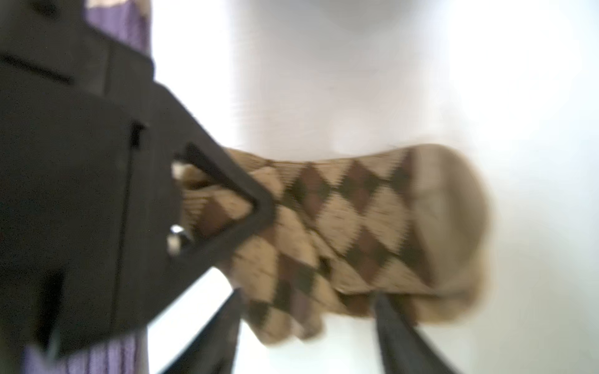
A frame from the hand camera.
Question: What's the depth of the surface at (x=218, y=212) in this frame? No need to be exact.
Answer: 0.10 m

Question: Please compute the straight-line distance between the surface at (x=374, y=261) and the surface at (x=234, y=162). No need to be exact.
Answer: 0.10 m

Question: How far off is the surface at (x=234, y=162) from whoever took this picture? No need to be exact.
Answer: 0.10 m

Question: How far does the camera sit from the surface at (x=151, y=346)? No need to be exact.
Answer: 0.06 m

